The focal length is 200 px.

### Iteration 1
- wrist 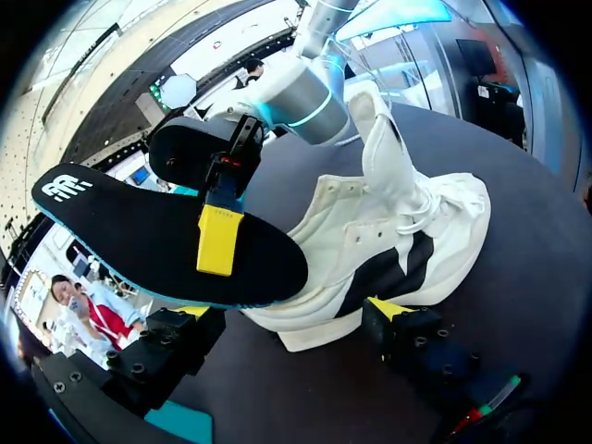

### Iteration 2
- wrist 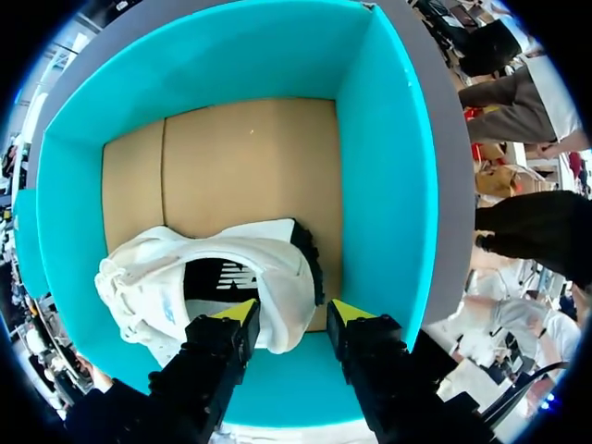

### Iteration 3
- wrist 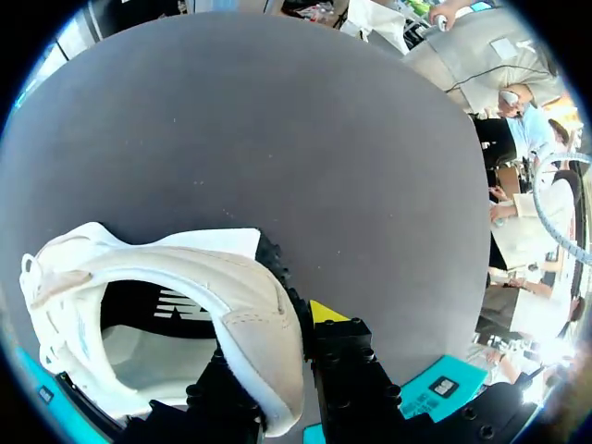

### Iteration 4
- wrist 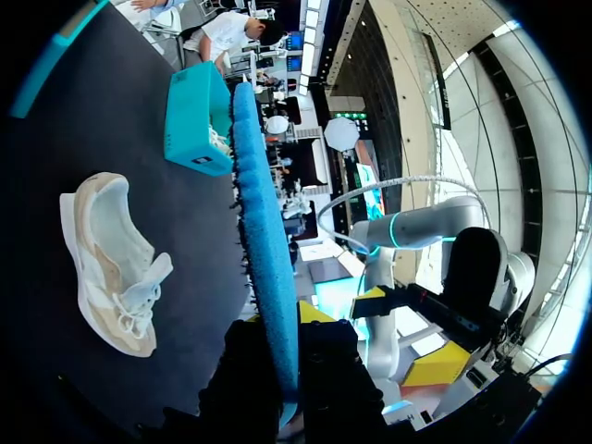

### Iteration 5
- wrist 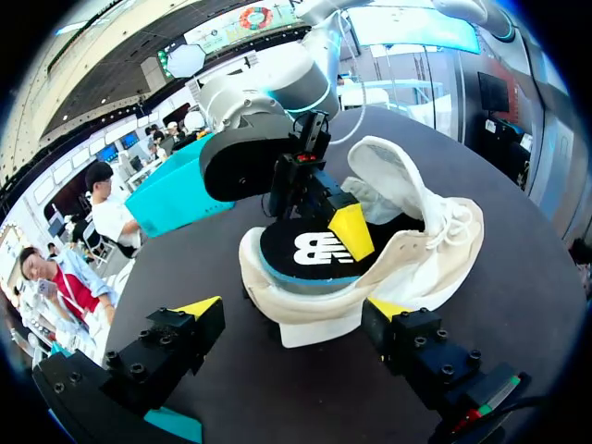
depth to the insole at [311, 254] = 129 millimetres
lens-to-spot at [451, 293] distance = 147 millimetres
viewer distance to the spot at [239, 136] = 143 millimetres
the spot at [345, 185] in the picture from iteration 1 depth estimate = 154 millimetres
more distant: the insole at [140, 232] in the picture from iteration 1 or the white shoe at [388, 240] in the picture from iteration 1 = The white shoe
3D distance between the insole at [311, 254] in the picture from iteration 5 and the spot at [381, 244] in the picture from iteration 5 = 63 millimetres
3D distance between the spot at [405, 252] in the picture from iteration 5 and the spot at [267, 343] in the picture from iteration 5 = 173 millimetres
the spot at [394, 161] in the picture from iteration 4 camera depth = 5420 millimetres
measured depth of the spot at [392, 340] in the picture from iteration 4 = 413 millimetres
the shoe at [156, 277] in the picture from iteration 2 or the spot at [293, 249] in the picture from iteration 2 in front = The shoe at [156, 277] in the picture from iteration 2
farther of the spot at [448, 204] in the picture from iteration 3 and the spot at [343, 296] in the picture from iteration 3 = The spot at [448, 204] in the picture from iteration 3
